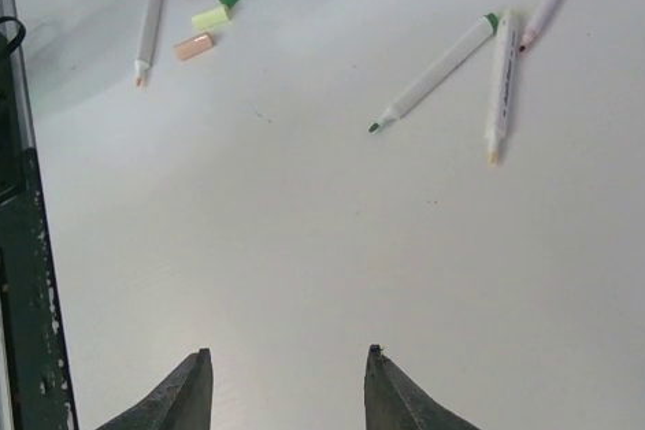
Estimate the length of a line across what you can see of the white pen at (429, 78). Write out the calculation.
Physical size: about 11.3 cm
Opposite edges: (371, 132), (497, 17)
Size in pixels = sqrt((497 - 371)^2 + (132 - 17)^2) = 171 px
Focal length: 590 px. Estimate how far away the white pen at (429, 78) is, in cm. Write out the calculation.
Depth = focal length * physical size / size in pixels = 590 * 11.3 / 171 = 39.0 cm
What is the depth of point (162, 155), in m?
0.456
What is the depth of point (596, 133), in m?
0.348
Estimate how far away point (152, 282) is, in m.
0.420
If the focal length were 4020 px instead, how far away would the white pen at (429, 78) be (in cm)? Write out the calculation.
Depth = focal length * physical size / size in pixels = 4020 * 11.3 / 171 = 265.6 cm
